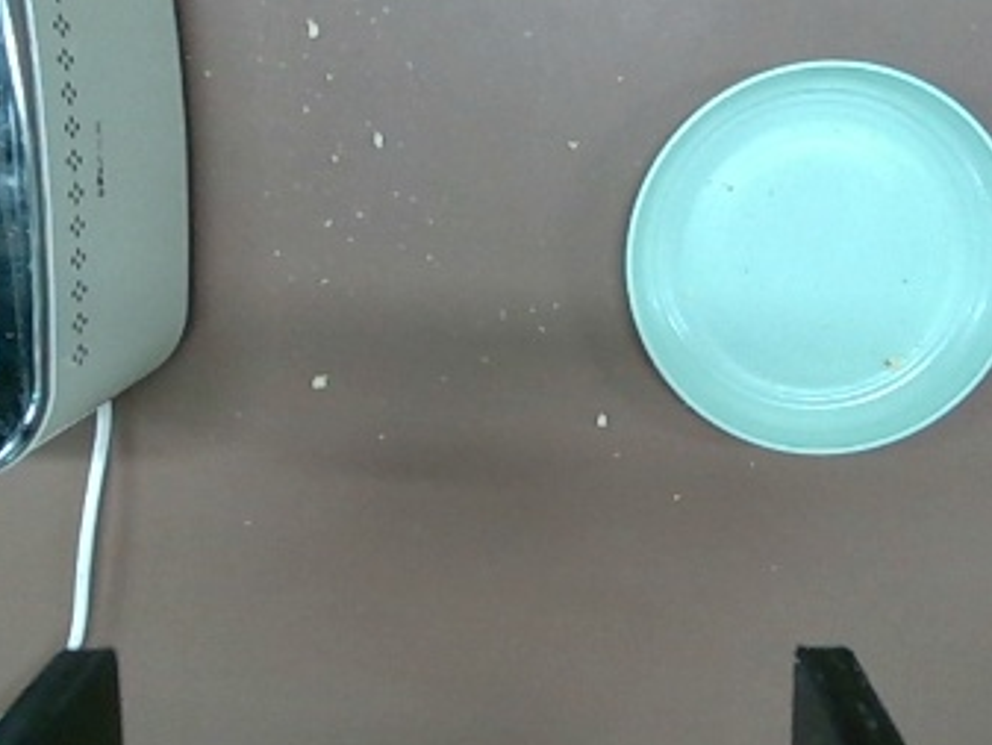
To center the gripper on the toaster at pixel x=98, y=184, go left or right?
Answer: Left.
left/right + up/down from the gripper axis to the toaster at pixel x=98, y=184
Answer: Left 171 mm, up 58 mm.
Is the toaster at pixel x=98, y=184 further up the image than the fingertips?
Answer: Yes.
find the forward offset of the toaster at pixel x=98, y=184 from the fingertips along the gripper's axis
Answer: 314 mm.
